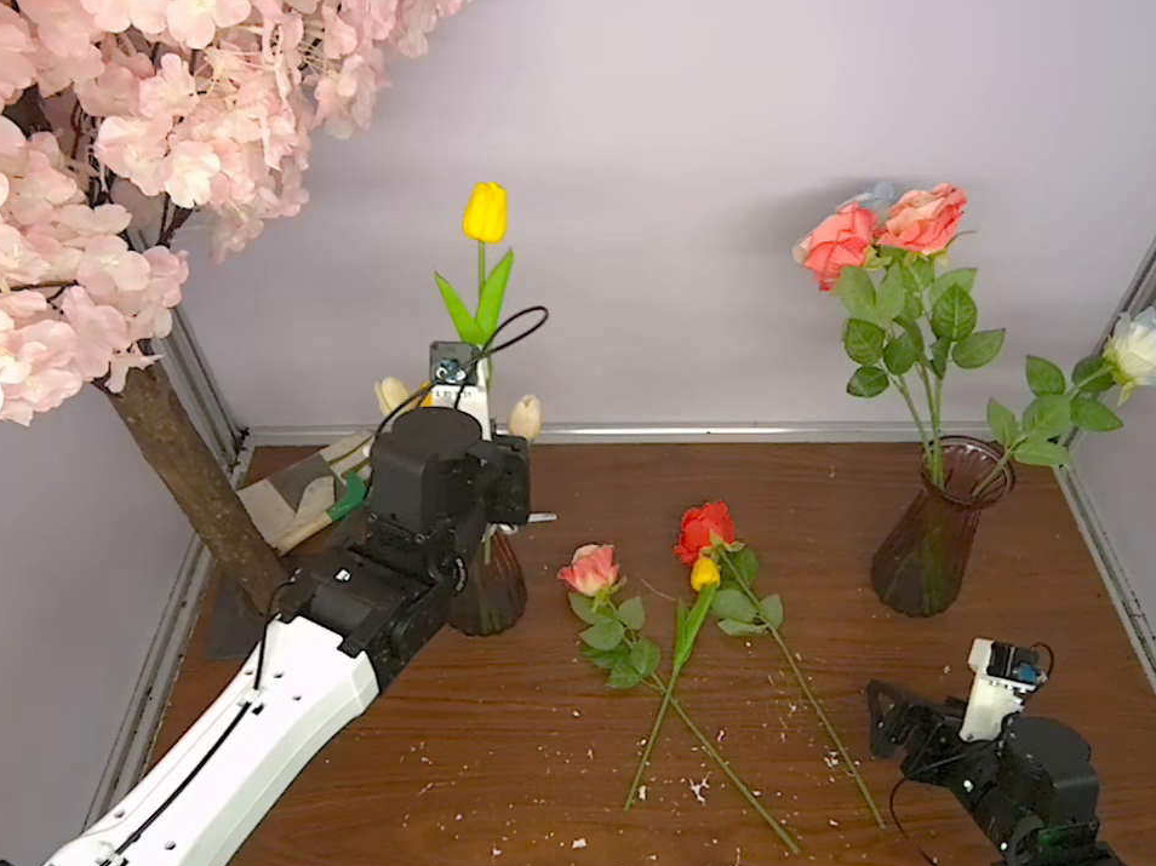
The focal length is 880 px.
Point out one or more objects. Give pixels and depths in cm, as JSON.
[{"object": "pink tulip", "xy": [667, 693], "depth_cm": 96.9}, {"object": "dark pink glass vase", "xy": [920, 566], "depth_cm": 101.7}]
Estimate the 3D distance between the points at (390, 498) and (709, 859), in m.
0.532
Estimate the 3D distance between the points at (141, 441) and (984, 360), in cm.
80.0
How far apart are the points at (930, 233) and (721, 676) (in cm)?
50.8
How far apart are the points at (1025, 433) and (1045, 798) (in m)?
0.381
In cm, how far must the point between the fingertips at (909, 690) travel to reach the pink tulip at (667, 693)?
25.4
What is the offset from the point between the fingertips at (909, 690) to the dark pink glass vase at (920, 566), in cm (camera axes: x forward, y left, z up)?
15.2, -6.7, 11.4
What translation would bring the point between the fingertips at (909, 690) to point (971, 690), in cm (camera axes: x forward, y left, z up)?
-9.8, -1.9, 2.0
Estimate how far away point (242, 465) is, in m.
1.233
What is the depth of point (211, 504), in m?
0.893
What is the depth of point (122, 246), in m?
0.538
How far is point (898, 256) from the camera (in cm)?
80.9
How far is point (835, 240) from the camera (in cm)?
80.7
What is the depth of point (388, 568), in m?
0.574
